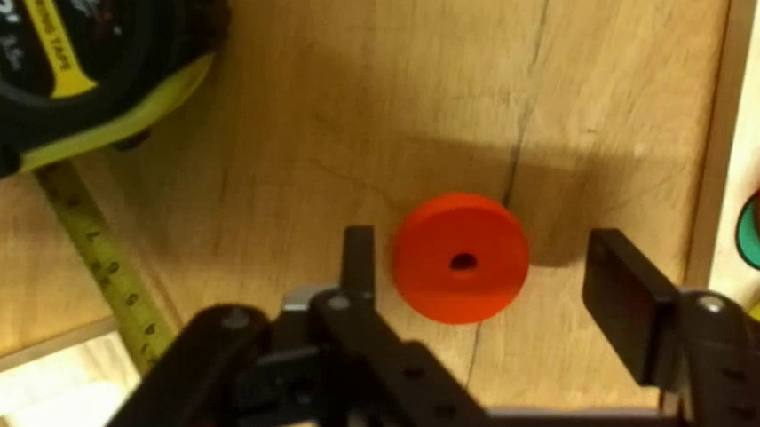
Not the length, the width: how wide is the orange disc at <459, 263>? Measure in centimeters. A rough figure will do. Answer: roughly 3 centimeters
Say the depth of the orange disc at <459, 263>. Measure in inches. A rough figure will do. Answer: roughly 7 inches
